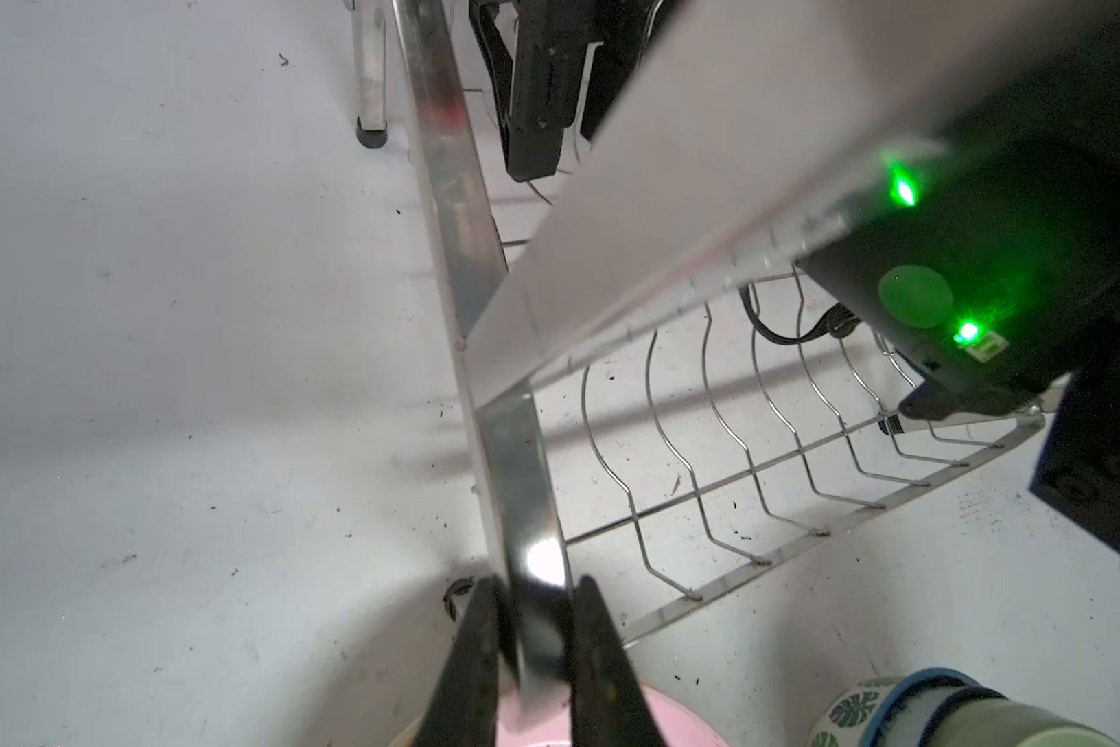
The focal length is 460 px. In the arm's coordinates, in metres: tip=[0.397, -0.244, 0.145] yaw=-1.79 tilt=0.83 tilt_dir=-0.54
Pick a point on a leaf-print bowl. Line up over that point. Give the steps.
Leaf-print bowl: at (849, 730)
Going straight down, the gripper lands at: (529, 600)
Gap right in the image ≈ 0.186 m
Gap up in the image ≈ -0.078 m
Image right, in the arm's axes = (cos(yaw), sin(yaw)) = (cos(-1.79), sin(-1.79)) = (-0.217, -0.976)
Image up, in the arm's axes = (-sin(yaw), cos(yaw)) = (0.976, -0.217)
Move = gap right * image right + gap up * image up = 0.186 * (-0.217, -0.976) + (-0.078) * (0.976, -0.217) = (-0.116, -0.165) m
New position = tip + move = (0.397, -0.244) + (-0.116, -0.165) = (0.281, -0.409) m
Length of the move = sqrt((-0.116)^2 + (-0.165)^2) = 0.202 m
Lined up already (within 0.02 m)? 0.202 >= 0.02, so no
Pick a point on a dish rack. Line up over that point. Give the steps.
Dish rack: at (689, 450)
Going straight down, the gripper lands at: (529, 600)
Gap right in the image ≈ 0.142 m
Gap up in the image ≈ 0.040 m
Image right, in the arm's axes = (cos(yaw), sin(yaw)) = (cos(-1.79), sin(-1.79)) = (-0.217, -0.976)
Image up, in the arm's axes = (-sin(yaw), cos(yaw)) = (0.976, -0.217)
Move = gap right * image right + gap up * image up = 0.142 * (-0.217, -0.976) + 0.040 * (0.976, -0.217) = (0.008, -0.147) m
New position = tip + move = (0.397, -0.244) + (0.008, -0.147) = (0.405, -0.391) m
Length of the move = sqrt(0.008^2 + (-0.147)^2) = 0.147 m
Lined up already (within 0.02 m)? 0.147 >= 0.02, so no
